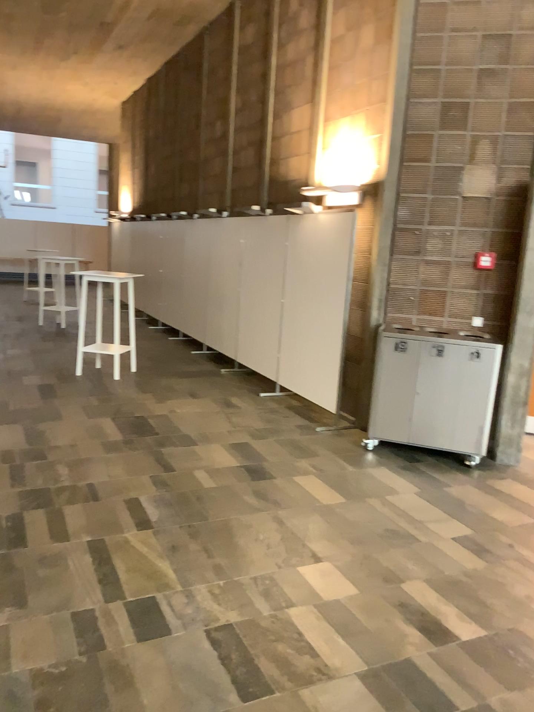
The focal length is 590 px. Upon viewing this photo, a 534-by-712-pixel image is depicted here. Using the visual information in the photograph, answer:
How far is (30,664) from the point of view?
219 centimetres

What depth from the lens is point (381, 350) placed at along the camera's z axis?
185 inches

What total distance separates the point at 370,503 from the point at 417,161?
288 centimetres

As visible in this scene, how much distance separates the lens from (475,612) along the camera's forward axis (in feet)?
8.89

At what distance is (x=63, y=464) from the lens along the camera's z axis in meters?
4.08

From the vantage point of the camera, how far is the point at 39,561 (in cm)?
288

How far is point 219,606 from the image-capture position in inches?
103

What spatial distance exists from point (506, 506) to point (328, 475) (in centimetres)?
119

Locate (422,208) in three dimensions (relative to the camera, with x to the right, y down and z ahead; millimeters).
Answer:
(1324, -1178, 4980)

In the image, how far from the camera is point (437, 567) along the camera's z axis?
308cm

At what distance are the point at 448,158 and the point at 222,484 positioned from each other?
10.5 ft

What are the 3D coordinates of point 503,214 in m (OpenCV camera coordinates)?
(1.94, -1.09, 4.81)

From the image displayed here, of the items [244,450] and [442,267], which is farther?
[442,267]

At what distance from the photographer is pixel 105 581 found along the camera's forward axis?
2.75 meters

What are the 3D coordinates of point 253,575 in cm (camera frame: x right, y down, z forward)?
(-6, 111, 288)

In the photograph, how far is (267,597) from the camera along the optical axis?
2707mm

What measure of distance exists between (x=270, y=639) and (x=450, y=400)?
271cm

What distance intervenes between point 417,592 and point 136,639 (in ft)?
4.38

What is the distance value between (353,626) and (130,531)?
1317 millimetres
